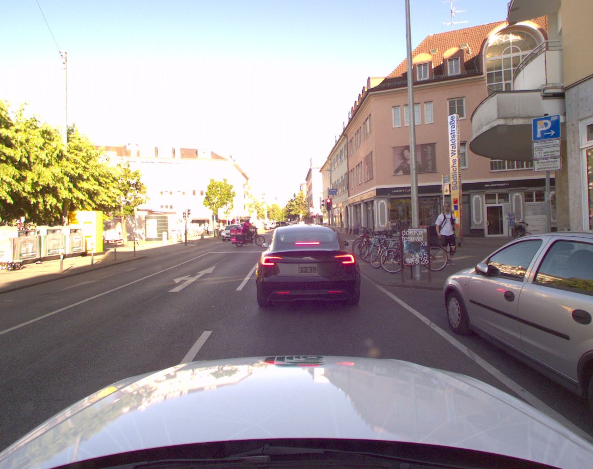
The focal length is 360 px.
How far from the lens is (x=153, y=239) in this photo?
36.4 meters

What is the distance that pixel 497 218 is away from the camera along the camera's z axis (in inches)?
1138

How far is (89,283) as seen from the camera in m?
10.2

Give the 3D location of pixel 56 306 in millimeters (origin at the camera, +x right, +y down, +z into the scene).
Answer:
(-4893, 1429, 7274)

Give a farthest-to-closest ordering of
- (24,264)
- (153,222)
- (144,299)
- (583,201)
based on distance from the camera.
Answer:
1. (153,222)
2. (24,264)
3. (583,201)
4. (144,299)

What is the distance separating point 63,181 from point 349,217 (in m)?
27.8

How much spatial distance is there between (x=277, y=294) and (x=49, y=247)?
48.3 ft

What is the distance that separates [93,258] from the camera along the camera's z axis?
1774 centimetres

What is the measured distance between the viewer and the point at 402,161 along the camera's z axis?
87.4 feet

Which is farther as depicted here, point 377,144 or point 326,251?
point 377,144

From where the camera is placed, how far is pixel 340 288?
5.92m

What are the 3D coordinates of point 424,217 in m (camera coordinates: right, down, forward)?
(9.37, -1.30, 26.58)

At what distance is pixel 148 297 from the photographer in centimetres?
759

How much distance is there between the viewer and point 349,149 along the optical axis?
38.8 m

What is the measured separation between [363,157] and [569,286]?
96.8ft

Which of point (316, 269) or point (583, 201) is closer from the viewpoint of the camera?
point (316, 269)

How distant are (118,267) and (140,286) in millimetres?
6469

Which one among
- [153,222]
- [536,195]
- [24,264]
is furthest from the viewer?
[153,222]

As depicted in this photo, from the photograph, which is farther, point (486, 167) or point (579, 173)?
point (486, 167)

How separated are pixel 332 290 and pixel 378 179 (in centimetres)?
2271

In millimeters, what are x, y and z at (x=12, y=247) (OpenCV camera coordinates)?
(-11204, 511, 13959)

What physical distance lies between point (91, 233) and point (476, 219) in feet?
79.8

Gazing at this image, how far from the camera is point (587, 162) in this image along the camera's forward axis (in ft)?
26.7
